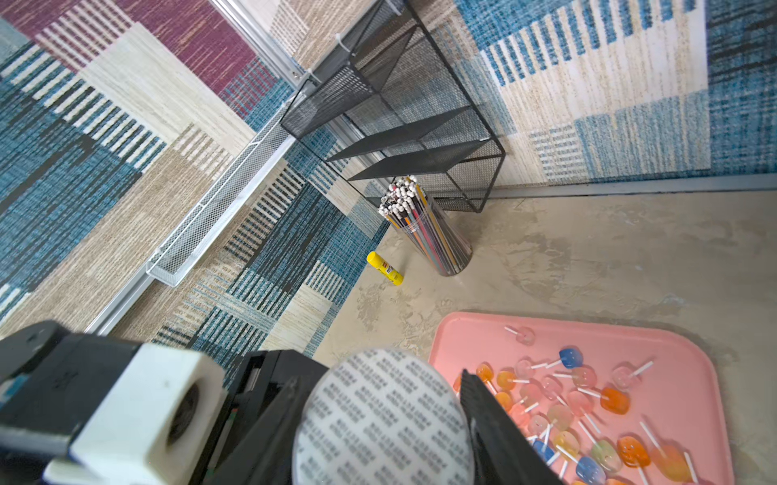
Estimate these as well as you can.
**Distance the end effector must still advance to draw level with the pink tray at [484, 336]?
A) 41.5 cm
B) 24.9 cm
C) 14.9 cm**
B

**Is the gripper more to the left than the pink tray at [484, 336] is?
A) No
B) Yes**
B

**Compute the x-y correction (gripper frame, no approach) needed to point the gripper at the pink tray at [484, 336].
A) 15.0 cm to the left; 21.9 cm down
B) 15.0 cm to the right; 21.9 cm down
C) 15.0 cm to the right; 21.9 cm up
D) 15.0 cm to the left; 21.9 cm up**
B

